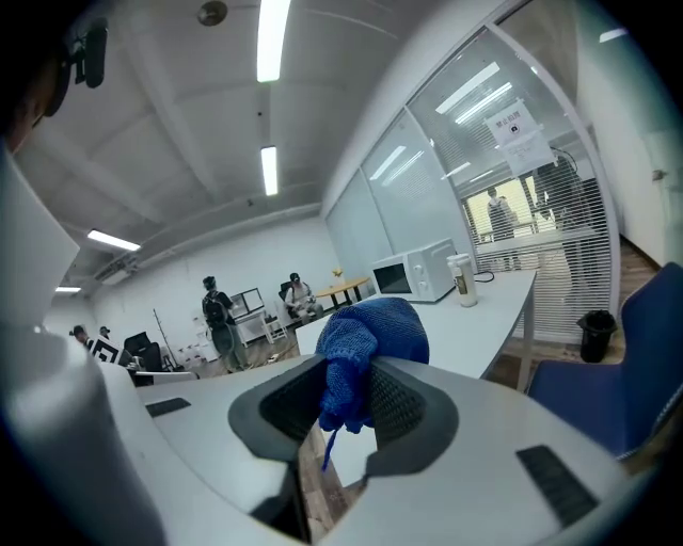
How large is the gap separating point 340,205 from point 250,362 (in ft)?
10.596

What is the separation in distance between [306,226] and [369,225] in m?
1.975

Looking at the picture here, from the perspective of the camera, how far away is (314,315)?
9.770 feet

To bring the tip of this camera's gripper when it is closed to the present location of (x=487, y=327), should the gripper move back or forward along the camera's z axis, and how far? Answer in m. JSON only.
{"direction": "forward", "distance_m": 0.248}

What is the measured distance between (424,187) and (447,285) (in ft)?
3.778

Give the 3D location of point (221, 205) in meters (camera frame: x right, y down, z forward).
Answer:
(-2.428, -1.365, 2.542)

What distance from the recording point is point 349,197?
2591 mm

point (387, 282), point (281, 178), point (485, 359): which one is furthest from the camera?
point (281, 178)

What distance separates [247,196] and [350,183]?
2.032m

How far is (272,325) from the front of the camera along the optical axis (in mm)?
3200

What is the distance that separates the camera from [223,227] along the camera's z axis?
2.854 m

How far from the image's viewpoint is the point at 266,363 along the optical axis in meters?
2.177

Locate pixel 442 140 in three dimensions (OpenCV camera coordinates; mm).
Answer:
(807, -1140, 1005)

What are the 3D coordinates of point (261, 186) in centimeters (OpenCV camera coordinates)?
(-182.2, -193.1, 300.3)

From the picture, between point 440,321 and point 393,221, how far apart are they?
5.417 feet

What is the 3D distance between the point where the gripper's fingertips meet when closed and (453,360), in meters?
0.361

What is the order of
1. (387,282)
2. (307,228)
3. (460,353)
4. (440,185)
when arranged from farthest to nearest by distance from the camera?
(307,228)
(440,185)
(387,282)
(460,353)

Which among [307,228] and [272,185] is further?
[307,228]

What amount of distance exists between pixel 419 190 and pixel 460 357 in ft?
5.226

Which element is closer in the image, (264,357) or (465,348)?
(465,348)

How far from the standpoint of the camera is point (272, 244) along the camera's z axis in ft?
11.413

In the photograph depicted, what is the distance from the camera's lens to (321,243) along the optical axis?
12.686 feet

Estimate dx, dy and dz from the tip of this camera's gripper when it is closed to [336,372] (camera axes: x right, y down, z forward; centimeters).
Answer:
(0.1, 0.3, -2.2)

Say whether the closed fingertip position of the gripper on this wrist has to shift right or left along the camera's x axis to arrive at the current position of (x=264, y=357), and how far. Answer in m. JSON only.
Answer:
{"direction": "left", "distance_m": 1.369}

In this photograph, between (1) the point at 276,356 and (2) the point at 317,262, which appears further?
(2) the point at 317,262

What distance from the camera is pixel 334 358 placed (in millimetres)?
87

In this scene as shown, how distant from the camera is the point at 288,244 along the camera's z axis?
360.0 centimetres
